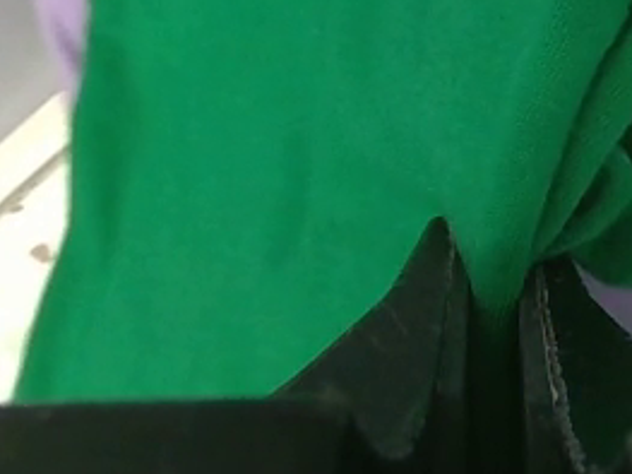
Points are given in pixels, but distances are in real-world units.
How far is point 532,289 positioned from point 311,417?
0.076 m

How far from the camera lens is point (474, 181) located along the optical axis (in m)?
0.121

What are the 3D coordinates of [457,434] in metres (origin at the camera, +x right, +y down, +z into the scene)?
(0.011, 0.015, 0.074)

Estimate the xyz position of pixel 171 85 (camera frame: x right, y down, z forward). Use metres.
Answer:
(-0.039, -0.043, 0.275)

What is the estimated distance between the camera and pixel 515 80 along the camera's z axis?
11.8 centimetres

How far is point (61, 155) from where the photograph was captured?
1.346ft

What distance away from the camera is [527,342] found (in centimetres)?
9.3

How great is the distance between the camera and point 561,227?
0.382ft

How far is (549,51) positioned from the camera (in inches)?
4.54

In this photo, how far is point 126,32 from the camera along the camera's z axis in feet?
0.939

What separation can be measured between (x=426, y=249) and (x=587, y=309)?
31 mm

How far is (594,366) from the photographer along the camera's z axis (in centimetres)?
8.5

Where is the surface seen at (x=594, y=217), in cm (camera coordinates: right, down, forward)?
(3.7, -0.2, 12.2)

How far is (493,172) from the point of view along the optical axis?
0.380 ft

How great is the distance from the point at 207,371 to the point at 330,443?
23.8 centimetres
